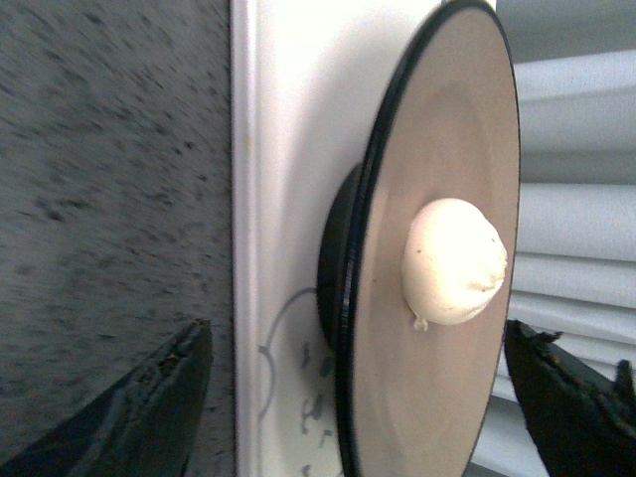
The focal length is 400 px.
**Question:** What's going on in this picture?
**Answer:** A pale, rounded item that looks like a bun sits on a round, dark-rimmed dish above a white surface, next to a speckled grey countertop, with dark gripper fingers at the lower edge.

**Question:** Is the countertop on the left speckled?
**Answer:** Yes, the grey countertop has a speckled pattern.

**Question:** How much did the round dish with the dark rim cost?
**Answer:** The photo can't tell.

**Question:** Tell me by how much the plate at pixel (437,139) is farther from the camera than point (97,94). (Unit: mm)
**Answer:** 88 mm

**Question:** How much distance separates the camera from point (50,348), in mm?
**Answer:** 82 mm

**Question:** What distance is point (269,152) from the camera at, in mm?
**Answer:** 119 mm

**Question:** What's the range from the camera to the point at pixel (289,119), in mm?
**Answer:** 127 mm

